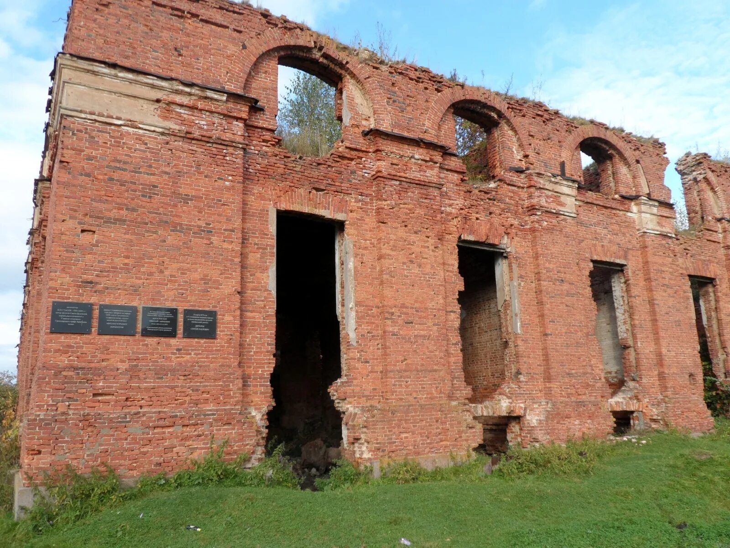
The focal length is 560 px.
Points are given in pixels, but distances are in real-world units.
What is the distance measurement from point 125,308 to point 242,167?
2.65 m

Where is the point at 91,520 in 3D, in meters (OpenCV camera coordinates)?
(-2.90, 2.61, 5.96)

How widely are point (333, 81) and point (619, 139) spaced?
24.5ft

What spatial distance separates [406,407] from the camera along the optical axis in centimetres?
877

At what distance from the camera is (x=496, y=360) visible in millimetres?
11836

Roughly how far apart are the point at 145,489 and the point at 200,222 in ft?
11.4

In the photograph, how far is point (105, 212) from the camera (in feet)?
23.9

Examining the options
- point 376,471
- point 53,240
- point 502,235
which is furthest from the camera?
point 502,235

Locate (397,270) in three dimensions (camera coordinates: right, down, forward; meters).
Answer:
(0.54, -0.06, 9.29)

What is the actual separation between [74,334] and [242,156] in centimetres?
339

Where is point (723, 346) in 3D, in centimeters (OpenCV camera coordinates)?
(957, 193, 1501)

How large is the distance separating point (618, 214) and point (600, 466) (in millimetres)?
6320

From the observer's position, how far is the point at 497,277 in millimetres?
11273

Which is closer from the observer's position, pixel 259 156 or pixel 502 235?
pixel 259 156

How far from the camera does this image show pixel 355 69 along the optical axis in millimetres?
9961

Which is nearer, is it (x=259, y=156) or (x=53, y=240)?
(x=53, y=240)

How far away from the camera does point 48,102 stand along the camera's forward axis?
29.7 ft

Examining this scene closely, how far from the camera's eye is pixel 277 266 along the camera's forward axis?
14711 mm

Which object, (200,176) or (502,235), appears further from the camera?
(502,235)

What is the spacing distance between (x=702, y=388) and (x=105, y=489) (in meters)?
12.9

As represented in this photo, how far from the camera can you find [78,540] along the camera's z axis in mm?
5574

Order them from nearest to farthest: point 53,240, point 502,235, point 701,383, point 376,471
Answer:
point 53,240
point 376,471
point 502,235
point 701,383

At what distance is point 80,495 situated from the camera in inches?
247
